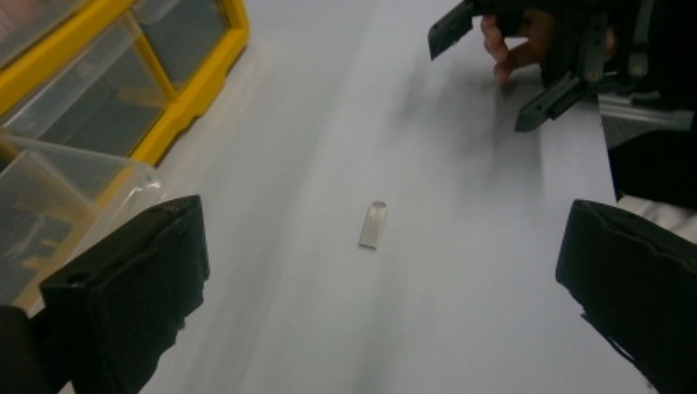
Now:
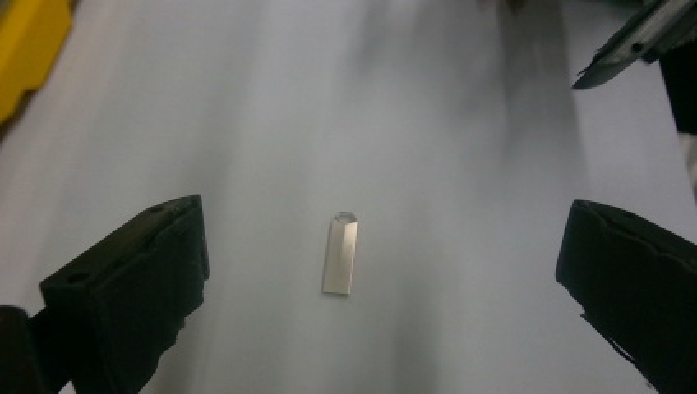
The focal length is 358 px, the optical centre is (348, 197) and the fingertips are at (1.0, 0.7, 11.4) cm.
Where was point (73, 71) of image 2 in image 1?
[221, 109]
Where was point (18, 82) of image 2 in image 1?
[193, 111]
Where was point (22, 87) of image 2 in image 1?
[193, 114]
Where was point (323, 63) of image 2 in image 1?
[375, 117]
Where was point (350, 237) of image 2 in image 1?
[381, 215]
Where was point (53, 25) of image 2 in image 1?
[216, 82]
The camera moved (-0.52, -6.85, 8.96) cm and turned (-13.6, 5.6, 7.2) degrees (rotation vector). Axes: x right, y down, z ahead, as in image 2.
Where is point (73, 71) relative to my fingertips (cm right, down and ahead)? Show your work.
Match in image 1: (221, 109)
Lens distortion: small
Corrected for the turn = (221, 109) rotated by (13.6, -5.6, -7.2) degrees = (149, 27)
Parallax in x = 149 - 73 = 76 px
Pixels from centre = 149 - 348 = -199 px
Depth = (focal length * move right - pixels from centre * move ahead) / parallax = (358 * (-0.52) - (-199) * 8.96) / 76 = (-186.16 - (-1783.04)) / 76 = 1596.88 / 76 = 21.0 cm
Right of the camera ~ -16.4 cm
Down from the camera ~ -7.5 cm
From the fingertips = (right, down, depth) - fingertips = (-16.4, -7.5, 21.0) - (1.0, 0.7, 11.4) = (-17.4, -8.2, 9.6) cm
Between the fingers? no
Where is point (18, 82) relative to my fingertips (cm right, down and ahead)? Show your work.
Match in image 1: (193, 111)
Lens distortion: small
Corrected for the turn = (193, 111) rotated by (13.6, -5.6, -7.2) degrees = (116, 33)
Parallax in x = 116 - 18 = 98 px
Pixels from centre = 116 - 348 = -232 px
Depth = (focal length * move right - pixels from centre * move ahead) / parallax = (358 * (-0.52) - (-232) * 8.96) / 98 = (-186.16 - (-2078.72)) / 98 = 1892.56 / 98 = 19.3 cm
Right of the camera = (x - centre x) * depth / focal length = (18 - 348) * 19.3 / 358 = -17.8 cm
Down from the camera = (y - centre y) * depth / focal length = (82 - 197) * 19.3 / 358 = -6.2 cm
From the fingertips = (right, down, depth) - fingertips = (-17.8, -6.2, 19.3) - (1.0, 0.7, 11.4) = (-18.8, -6.9, 7.9) cm
Between the fingers? no
